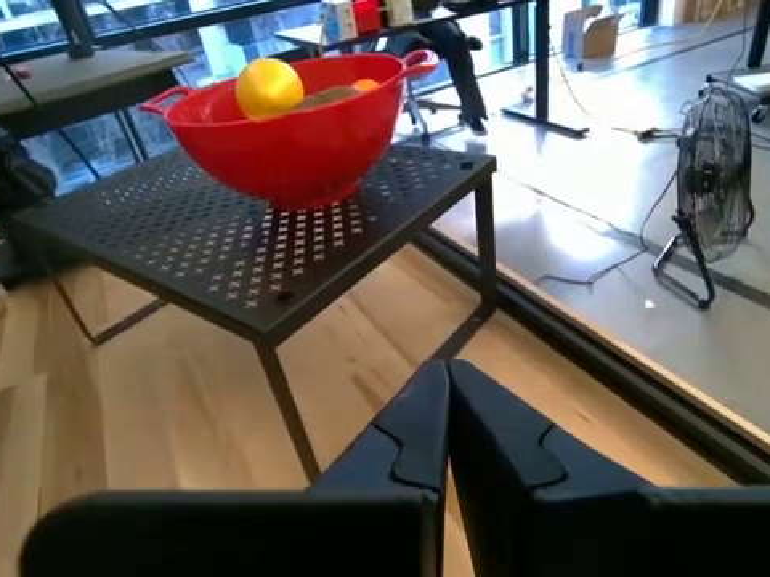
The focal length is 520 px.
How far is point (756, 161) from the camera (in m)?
2.436
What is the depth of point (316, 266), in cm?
27.7
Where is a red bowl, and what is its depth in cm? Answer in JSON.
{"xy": [294, 159], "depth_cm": 28.4}
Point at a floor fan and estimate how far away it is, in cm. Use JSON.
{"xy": [716, 213], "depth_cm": 165.8}
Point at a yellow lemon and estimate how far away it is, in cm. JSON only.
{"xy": [270, 87], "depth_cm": 32.0}
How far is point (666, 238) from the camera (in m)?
2.010
